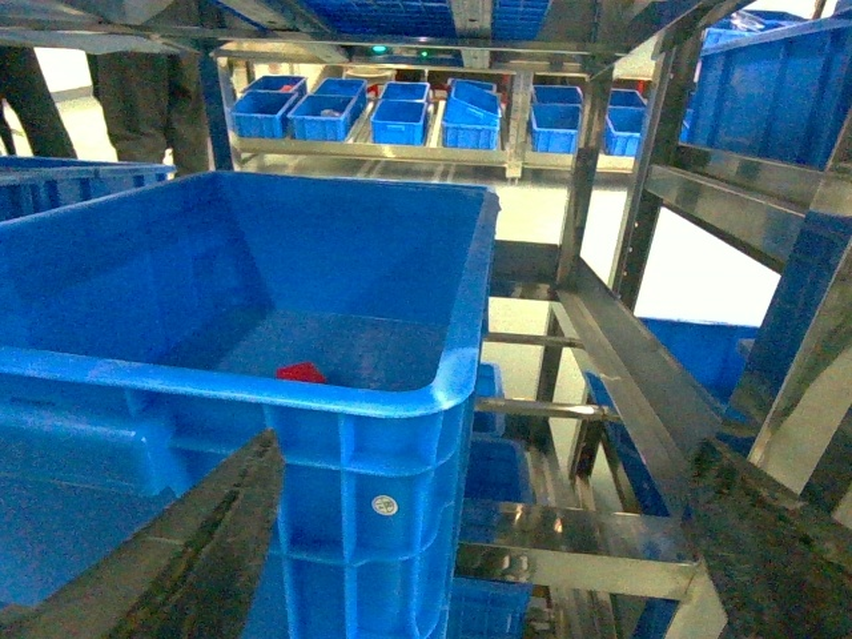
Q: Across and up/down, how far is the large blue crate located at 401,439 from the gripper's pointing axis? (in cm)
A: The in-plane displacement from the gripper axis to the large blue crate located at 401,439 amounts to 2.2 cm left and 6.0 cm down.
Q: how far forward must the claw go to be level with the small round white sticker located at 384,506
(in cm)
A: About 7.0 cm.
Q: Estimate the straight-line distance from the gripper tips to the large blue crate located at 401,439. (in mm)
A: The fingertips are 96 mm from the large blue crate located at 401,439.
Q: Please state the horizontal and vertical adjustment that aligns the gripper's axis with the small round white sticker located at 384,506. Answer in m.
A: The alignment correction needed for the small round white sticker located at 384,506 in the gripper's own frame is 0.030 m left and 0.093 m down.
